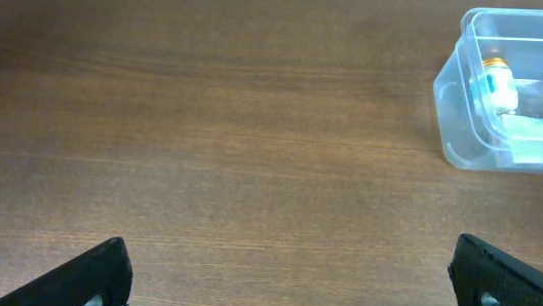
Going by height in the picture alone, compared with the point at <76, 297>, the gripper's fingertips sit higher.
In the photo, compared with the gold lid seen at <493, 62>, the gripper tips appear lower.
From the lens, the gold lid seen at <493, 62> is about 0.348 metres away.
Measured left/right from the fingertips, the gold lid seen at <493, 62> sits 0.209 metres to the right.
